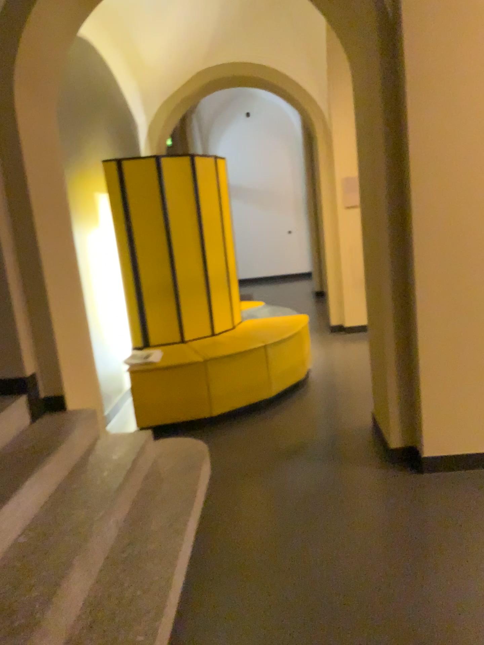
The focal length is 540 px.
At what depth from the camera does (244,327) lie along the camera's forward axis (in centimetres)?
438

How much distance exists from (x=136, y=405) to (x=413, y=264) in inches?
79.9

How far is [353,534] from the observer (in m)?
2.40

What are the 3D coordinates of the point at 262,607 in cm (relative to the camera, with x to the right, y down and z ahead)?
(8, 109, 202)

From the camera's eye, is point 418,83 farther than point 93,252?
No

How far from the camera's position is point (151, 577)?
80.1 inches

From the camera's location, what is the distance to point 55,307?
10.0 ft

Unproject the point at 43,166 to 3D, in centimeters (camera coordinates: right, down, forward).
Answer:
(-112, -85, 308)

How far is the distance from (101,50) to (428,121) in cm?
298

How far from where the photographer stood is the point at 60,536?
207 cm

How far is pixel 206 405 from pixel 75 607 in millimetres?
2004

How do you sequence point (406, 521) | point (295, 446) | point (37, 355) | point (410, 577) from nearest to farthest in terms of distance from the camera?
point (410, 577) < point (406, 521) < point (37, 355) < point (295, 446)

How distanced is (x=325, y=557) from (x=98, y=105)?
3.81 metres

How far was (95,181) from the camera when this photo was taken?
14.2ft

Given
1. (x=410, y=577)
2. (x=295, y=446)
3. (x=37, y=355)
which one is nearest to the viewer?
(x=410, y=577)

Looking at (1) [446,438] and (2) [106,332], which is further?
(2) [106,332]

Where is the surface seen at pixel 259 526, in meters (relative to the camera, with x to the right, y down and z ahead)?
(0.09, 0.99, 2.54)

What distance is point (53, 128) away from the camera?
3.19m

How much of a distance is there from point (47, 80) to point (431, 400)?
2.74m

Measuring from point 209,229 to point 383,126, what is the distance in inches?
79.4

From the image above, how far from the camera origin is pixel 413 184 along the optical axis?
262 centimetres

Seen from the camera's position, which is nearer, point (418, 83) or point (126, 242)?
point (418, 83)

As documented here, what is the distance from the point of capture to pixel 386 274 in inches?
111
